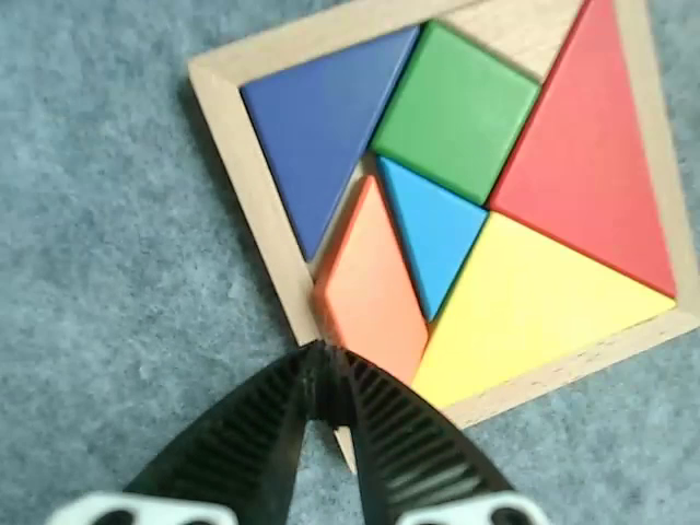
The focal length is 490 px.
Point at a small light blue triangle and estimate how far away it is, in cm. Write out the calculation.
Pixel: (432, 224)
Endpoints: (402, 239), (486, 214)
Size in the image = √((486 - 402)² + (239 - 214)²) = 88 px
Real size ≈ 2.5 cm
Depth = focal length × real size / size in the image = 490 × 2.5 / 88 = 13.9 cm
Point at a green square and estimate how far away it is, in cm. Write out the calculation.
Pixel: (454, 109)
Endpoints: (423, 176), (485, 52)
Size in the image = √((485 - 423)² + (176 - 52)²) = 139 px
Real size ≈ 3.6 cm
Depth = focal length × real size / size in the image = 490 × 3.6 / 139 = 12.7 cm
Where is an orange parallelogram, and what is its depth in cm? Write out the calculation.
Pixel: (366, 289)
Endpoints: (313, 304), (408, 273)
Size in the image = √((408 - 313)² + (304 - 273)²) = 100 px
Real size ≈ 2.7 cm
Depth = focal length × real size / size in the image = 490 × 2.7 / 100 = 13.2 cm
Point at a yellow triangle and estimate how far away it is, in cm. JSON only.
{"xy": [525, 307], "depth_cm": 14.4}
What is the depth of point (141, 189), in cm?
13.2
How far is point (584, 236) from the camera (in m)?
0.14
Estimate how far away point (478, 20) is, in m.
0.13
